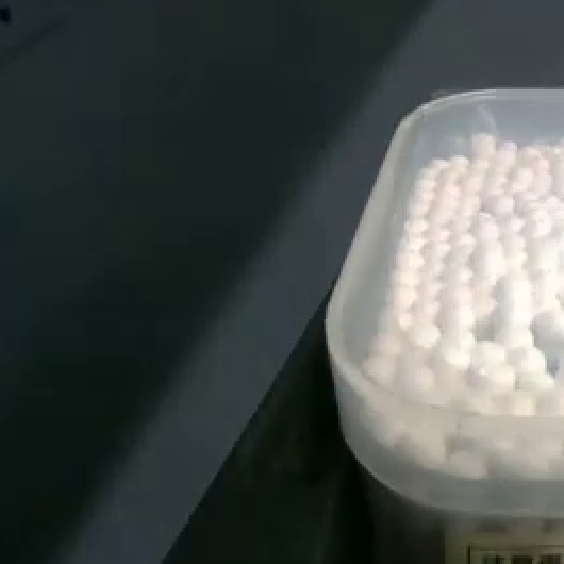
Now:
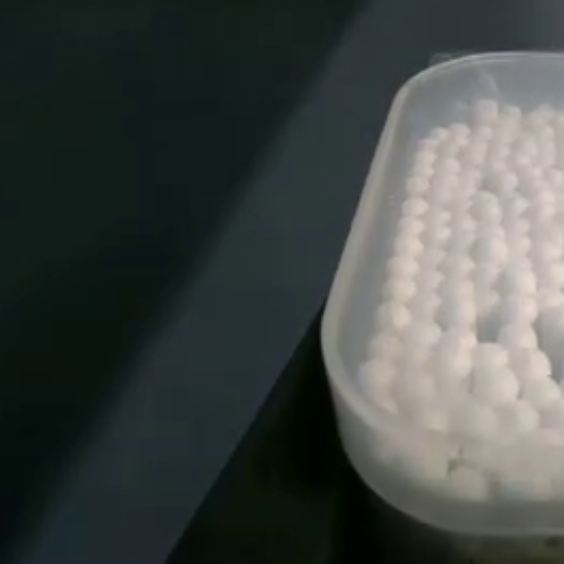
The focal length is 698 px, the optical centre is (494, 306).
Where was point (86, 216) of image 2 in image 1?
[155, 206]
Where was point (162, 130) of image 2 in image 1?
[231, 120]
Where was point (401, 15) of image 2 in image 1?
[472, 0]
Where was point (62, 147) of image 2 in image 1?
[138, 135]
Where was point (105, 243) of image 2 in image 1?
[171, 235]
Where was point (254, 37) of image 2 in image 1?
[325, 22]
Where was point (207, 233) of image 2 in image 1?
[265, 228]
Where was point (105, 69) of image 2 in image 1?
[182, 54]
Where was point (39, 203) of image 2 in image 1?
[114, 191]
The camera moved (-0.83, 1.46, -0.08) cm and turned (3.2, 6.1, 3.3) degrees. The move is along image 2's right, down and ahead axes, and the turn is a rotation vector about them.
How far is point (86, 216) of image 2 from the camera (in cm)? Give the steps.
Match in image 1: (155, 206)
Lens distortion: small
Corrected for the turn = (155, 206) rotated by (-3.2, -6.1, -3.3) degrees = (56, 264)
Disparity in y = 264 - 216 = 48 px
Pixels from centre = 264 - 306 = -42 px
Depth = (focal length × move down - pixels from centre × move ahead) / disparity = (698 × 1.46 - (-42) × (-0.08)) / 48 = (1019.08 - 3.36) / 48 = 1015.72 / 48 = 21.2 cm
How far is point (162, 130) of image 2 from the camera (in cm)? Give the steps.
Match in image 1: (231, 120)
Lens distortion: small
Corrected for the turn = (231, 120) rotated by (-3.2, -6.1, -3.3) degrees = (137, 171)
Disparity in y = 171 - 130 = 41 px
Pixels from centre = 171 - 306 = -135 px
Depth = (focal length × move down - pixels from centre × move ahead) / disparity = (698 × 1.46 - (-135) × (-0.08)) / 41 = (1019.08 - 10.8) / 41 = 1008.28 / 41 = 24.6 cm
